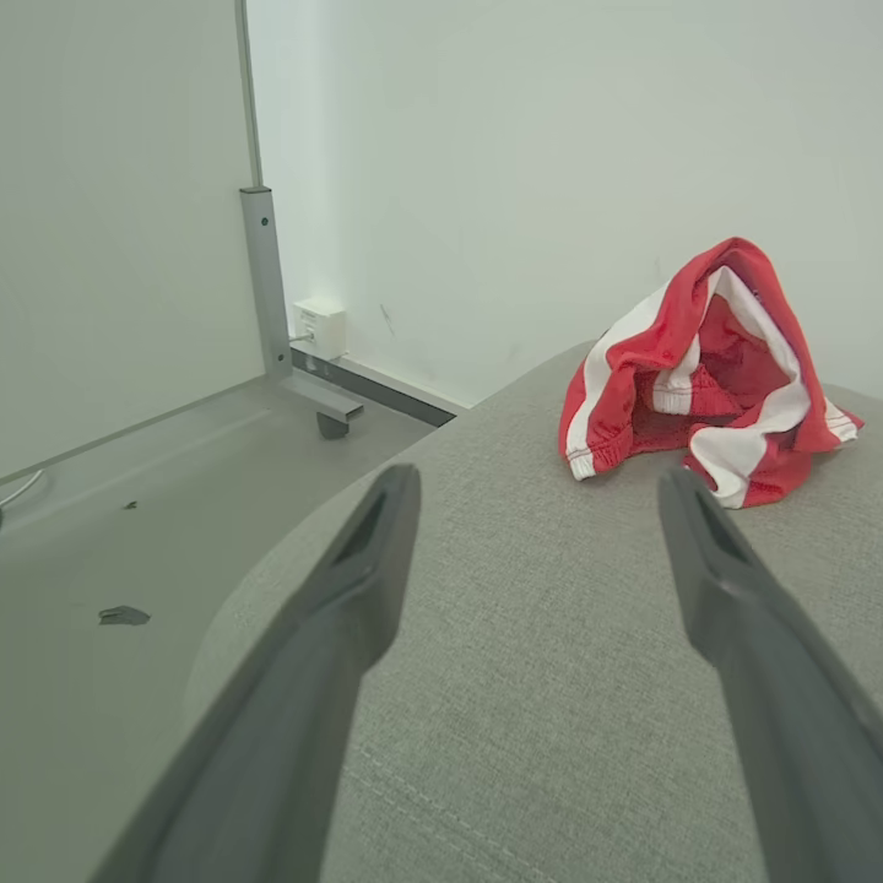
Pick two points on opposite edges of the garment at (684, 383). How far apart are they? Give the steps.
Real size: about 13.8 cm
Opposite edges: (627, 314), (780, 499)
Size in pixels = sqrt((780 - 627)^2 + (499 - 314)^2) = 240 px
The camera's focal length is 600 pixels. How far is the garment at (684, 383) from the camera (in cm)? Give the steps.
Distance = focal length * real size / size in pixels = 600 * 13.8 / 240 = 34.5 cm
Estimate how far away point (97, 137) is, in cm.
66.4
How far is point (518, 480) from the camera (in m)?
0.357
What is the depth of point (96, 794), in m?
0.473
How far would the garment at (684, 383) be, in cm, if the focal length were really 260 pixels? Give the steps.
Distance = focal length * real size / size in pixels = 260 * 13.8 / 240 = 14.9 cm
